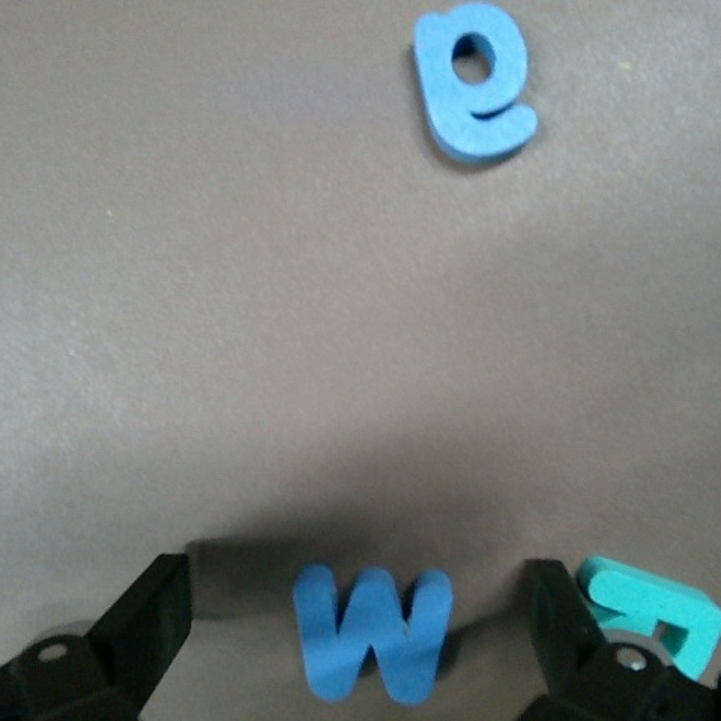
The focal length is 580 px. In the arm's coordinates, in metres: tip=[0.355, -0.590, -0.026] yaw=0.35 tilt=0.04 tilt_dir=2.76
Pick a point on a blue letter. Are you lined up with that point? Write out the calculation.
Blue letter: pixel (478, 126)
Going straight down, the gripper lands at: (361, 587)
Gap right in the picture ≈ 0.032 m
Gap up in the picture ≈ 0.117 m
Picture right, in the arm's axes = (cos(yaw), sin(yaw)) = (cos(0.35), sin(0.35)) = (0.939, 0.343)
Picture up, in the arm's axes = (-sin(yaw), cos(yaw)) = (-0.343, 0.939)
Move = gap right × picture right + gap up × picture up = 0.032 × (0.939, 0.343) + 0.117 × (-0.343, 0.939) = (-0.010, 0.121) m
Goal = tip + move = (0.355, -0.590) + (-0.010, 0.121) = (0.345, -0.469) m
Length of the move = √((-0.010)² + 0.121²) = 0.121 m
Lined up (within 0.02 m)? 0.121 ≥ 0.02, so no
